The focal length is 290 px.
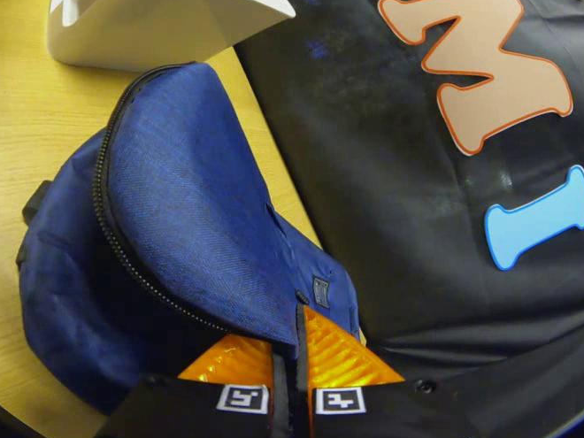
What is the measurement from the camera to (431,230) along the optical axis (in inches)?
19.95

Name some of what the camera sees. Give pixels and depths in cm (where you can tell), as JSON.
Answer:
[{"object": "bookshelf", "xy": [153, 4], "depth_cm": 13.9}, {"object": "schoolbag", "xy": [172, 217]}]

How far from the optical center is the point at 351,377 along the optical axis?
8.3cm

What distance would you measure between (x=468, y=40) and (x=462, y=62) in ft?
0.181

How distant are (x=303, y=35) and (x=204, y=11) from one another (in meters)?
0.378

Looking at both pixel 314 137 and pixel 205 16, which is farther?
pixel 314 137

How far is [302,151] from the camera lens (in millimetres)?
564

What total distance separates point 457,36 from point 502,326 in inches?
27.90

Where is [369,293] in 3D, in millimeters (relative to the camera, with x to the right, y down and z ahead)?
(171, 192, 596)

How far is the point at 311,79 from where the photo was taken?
503 mm

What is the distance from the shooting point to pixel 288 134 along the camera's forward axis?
1.849 ft

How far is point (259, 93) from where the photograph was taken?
56.0cm

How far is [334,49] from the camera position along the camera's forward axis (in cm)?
45.8

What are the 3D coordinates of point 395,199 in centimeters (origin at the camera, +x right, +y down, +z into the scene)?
(19.9, -3.9, 51.8)

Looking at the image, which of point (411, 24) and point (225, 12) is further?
point (411, 24)

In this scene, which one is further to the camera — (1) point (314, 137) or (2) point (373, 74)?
(1) point (314, 137)

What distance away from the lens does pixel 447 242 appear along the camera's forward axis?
500 millimetres

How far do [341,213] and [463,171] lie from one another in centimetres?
26.2
